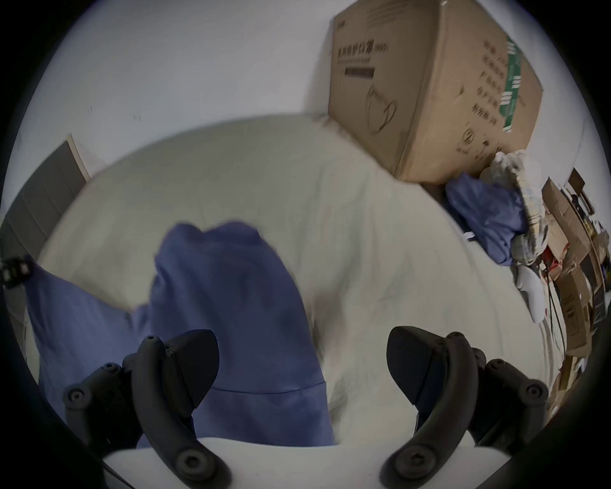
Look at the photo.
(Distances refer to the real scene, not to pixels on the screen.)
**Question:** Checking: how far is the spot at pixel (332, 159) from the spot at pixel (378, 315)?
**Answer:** Just about 31.8 centimeters.

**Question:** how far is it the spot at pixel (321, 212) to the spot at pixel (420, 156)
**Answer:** I'd say 24.0 centimeters.

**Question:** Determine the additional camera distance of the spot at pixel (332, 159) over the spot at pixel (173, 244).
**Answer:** 17.6 centimeters farther.

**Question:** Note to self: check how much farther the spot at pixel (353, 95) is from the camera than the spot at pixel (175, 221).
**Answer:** The spot at pixel (353, 95) is farther by 18.3 centimeters.

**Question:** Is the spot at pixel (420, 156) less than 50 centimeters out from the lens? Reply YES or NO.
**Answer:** YES.

